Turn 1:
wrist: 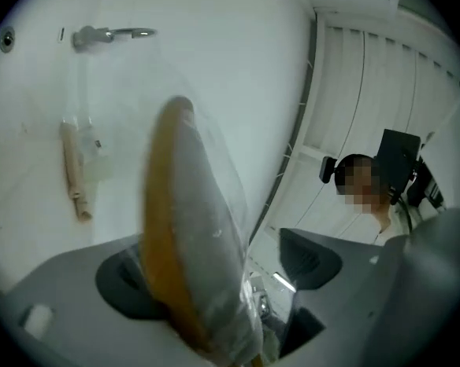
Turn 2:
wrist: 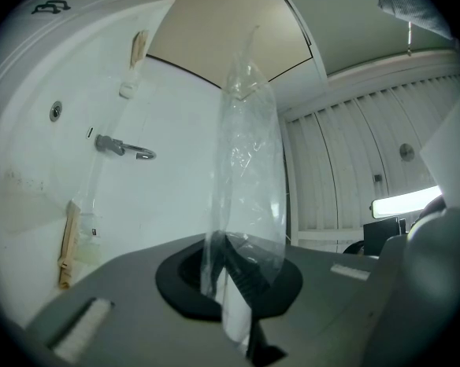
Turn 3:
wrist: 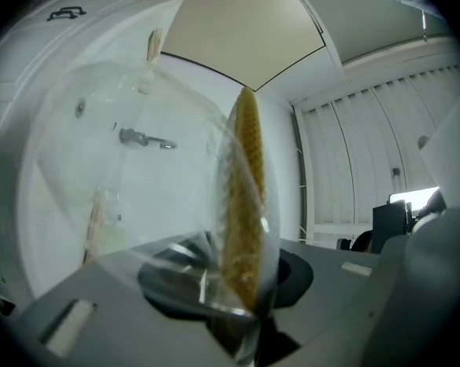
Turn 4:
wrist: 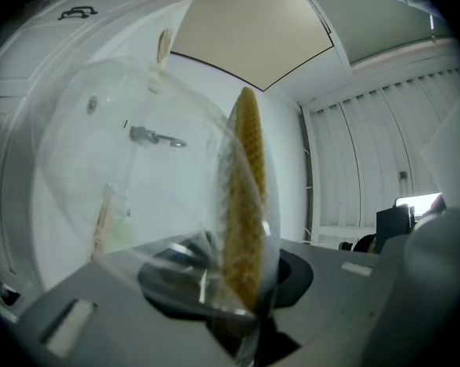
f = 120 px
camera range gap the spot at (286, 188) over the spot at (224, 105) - 15.2 inches
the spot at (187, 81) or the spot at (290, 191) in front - The spot at (187, 81)
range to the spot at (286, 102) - 56.3 inches
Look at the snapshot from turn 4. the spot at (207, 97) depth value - 26.1 inches
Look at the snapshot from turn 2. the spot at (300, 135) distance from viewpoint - 64.5 inches
